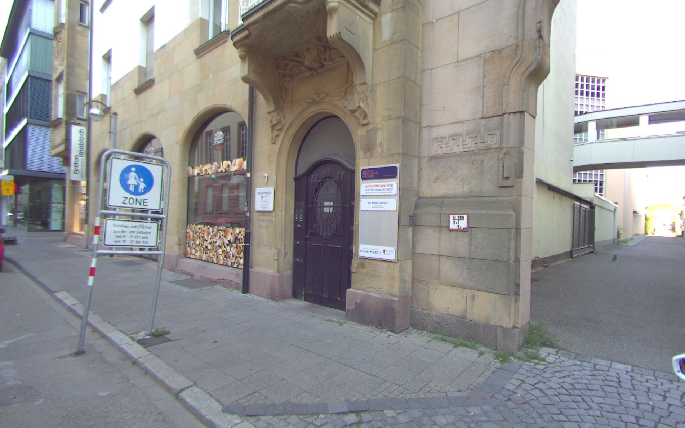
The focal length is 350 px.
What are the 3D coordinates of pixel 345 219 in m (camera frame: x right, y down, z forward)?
(0.04, 0.08, 5.49)

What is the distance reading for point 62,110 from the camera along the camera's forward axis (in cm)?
1479

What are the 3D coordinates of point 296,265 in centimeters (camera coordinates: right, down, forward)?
(-81, 88, 628)

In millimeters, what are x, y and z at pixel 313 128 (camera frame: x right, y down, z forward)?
(-526, -1479, 6400)

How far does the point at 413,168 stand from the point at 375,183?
21.3 inches

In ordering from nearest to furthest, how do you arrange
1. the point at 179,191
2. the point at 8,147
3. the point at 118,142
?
the point at 179,191
the point at 118,142
the point at 8,147

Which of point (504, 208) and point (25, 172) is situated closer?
point (504, 208)

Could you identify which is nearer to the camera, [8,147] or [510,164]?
[510,164]

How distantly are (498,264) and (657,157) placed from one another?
1979cm

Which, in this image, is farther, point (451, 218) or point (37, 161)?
point (37, 161)

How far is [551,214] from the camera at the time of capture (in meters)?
11.1

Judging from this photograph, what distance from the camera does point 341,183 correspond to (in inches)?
216

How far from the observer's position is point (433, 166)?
4.60m

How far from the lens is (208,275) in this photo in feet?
25.3

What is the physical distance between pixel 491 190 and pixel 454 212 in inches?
18.9

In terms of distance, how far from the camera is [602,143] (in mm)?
18432

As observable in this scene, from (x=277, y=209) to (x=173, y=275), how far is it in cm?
349

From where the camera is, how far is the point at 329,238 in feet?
19.0

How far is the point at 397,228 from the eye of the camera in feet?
14.8

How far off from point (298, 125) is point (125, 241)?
10.2ft

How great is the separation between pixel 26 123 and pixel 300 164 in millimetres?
29142

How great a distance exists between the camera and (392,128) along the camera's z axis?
181 inches

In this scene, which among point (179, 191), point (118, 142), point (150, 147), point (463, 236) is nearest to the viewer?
point (463, 236)
